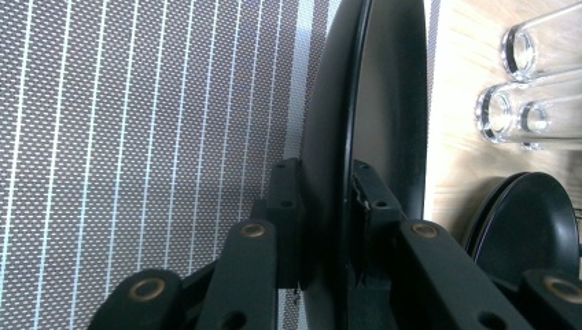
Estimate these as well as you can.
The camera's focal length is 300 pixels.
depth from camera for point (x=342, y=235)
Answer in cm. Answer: Around 7.3 cm.
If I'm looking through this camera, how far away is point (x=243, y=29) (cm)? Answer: It's 17.1 cm away.
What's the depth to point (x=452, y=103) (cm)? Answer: Looks like 26.8 cm.
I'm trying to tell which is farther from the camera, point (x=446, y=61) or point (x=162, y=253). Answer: That would be point (x=446, y=61).
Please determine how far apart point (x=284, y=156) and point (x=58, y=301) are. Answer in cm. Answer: approx 13.3 cm
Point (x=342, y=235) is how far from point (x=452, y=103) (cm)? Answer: It comes to 24.8 cm.
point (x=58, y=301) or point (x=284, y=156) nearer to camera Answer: Point (x=58, y=301) is closer to the camera.
